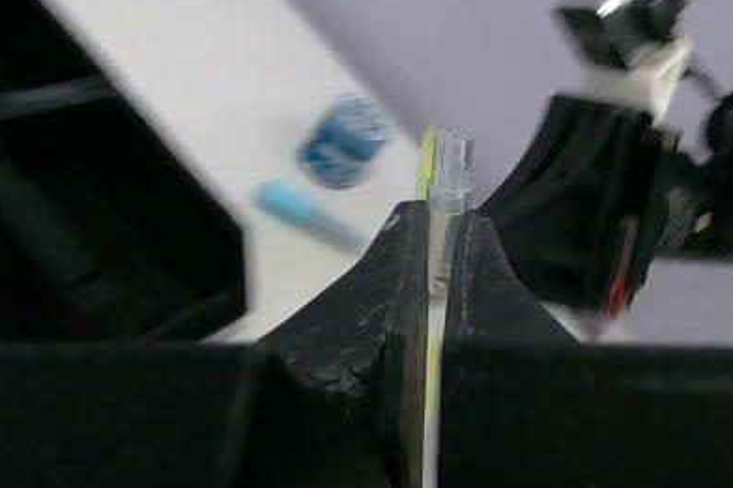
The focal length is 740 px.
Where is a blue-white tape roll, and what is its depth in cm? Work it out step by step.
Location: (339, 150)
Edges: (318, 182), (373, 104)
Apparent span = sqrt((373 - 318)^2 + (182 - 104)^2) = 95 px
True span ≈ 9.6 cm
Distance from the camera = focal length * true span / apparent span = 740 * 9.6 / 95 = 74.8 cm
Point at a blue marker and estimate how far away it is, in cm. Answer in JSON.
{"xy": [277, 197], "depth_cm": 64.6}
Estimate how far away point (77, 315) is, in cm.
38.4
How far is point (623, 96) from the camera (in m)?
0.34
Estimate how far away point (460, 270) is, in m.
0.11
